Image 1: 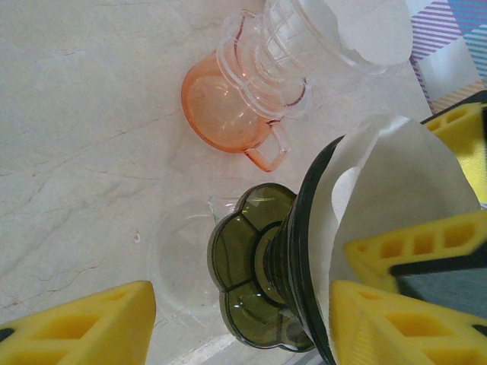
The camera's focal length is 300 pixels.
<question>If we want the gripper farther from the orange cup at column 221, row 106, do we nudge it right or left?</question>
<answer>right</answer>
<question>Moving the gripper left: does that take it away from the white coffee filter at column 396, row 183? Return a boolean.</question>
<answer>true</answer>
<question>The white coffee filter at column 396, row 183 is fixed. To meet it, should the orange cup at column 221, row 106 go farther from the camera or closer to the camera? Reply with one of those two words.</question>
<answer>closer</answer>
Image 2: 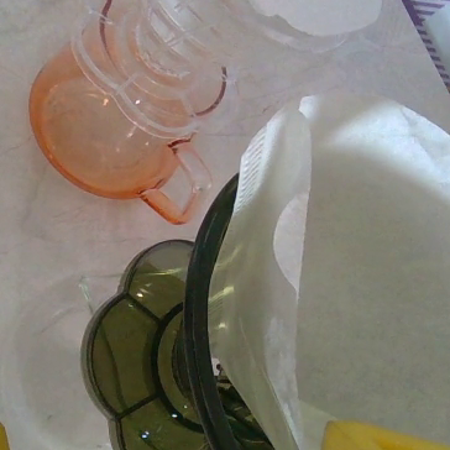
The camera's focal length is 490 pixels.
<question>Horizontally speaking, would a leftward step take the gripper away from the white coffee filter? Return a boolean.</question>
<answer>true</answer>
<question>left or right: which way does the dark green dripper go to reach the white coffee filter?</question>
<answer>right</answer>
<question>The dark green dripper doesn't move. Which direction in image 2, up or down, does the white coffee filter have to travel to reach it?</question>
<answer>down</answer>
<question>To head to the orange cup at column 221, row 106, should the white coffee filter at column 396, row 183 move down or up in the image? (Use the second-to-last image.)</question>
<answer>up</answer>
